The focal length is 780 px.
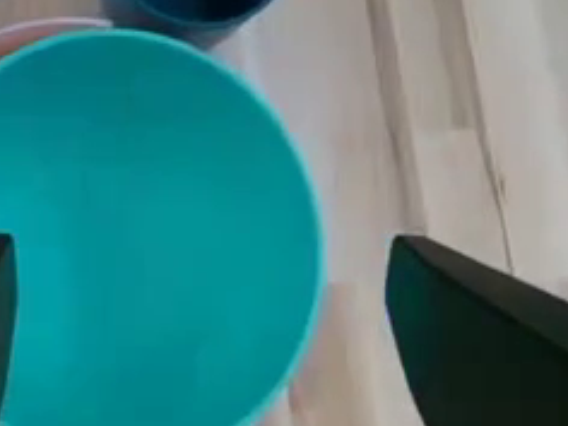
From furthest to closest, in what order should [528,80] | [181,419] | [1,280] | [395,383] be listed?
[528,80] > [395,383] > [181,419] > [1,280]

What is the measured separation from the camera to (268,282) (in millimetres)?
307

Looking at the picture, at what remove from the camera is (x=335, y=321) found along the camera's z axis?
0.413 m

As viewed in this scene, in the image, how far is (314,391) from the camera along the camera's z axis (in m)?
0.406

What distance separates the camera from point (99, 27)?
0.894ft

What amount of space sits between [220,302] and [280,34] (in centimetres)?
16.9

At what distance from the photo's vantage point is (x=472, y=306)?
0.091m

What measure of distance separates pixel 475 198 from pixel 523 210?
1.10 inches

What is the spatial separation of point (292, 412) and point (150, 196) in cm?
14.0

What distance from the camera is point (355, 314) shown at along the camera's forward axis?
41.6 centimetres

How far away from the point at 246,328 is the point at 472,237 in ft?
0.590

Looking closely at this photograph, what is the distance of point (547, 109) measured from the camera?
46.3cm

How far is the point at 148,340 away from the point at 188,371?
24 mm

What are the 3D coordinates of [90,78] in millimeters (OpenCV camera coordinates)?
(-74, -51, 289)

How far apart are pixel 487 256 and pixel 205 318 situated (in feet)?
0.616

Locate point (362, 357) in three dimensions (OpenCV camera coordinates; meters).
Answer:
(0.037, 0.072, 0.415)

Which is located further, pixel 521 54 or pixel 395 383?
pixel 521 54

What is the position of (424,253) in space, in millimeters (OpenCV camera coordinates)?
(17, 5, 104)

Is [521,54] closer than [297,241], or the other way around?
[297,241]

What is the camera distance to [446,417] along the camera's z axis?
0.099 meters

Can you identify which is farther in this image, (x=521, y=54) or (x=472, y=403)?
(x=521, y=54)

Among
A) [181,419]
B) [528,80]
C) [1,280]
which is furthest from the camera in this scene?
[528,80]

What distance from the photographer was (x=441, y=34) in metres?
0.448
